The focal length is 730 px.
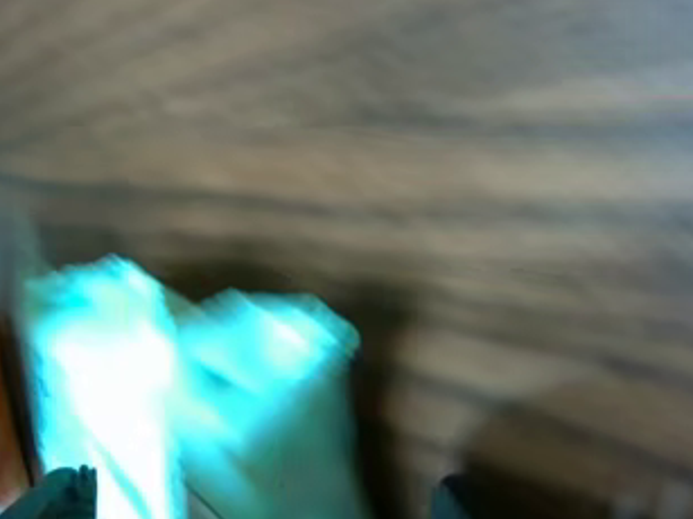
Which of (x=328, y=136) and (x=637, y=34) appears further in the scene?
(x=328, y=136)

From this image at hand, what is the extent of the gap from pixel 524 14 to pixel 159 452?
72mm

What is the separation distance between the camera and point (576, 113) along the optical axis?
0.077m

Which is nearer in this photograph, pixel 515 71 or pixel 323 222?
pixel 515 71

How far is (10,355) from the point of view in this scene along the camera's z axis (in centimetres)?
19.7

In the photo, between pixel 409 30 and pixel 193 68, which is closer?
pixel 409 30

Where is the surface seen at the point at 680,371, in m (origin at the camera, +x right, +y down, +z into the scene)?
(0.033, 0.011, 0.078)

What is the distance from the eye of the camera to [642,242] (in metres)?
0.076

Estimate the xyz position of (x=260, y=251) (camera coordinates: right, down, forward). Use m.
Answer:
(-0.014, -0.001, 0.115)

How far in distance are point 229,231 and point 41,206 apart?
0.218 feet

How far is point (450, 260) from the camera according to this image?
0.092m

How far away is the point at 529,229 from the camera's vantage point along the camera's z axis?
0.084m

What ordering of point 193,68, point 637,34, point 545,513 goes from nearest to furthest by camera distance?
point 637,34 < point 545,513 < point 193,68

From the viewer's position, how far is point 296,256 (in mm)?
110

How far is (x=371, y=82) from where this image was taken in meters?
0.093

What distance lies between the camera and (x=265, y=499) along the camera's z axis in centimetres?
9.6

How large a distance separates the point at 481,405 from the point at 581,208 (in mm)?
29

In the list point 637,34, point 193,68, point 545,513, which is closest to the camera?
point 637,34

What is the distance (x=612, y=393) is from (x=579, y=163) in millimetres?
25

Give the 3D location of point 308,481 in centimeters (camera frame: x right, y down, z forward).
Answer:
(-0.5, 3.0, 9.8)

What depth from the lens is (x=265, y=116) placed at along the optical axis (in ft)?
0.348

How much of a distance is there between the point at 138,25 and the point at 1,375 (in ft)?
0.416
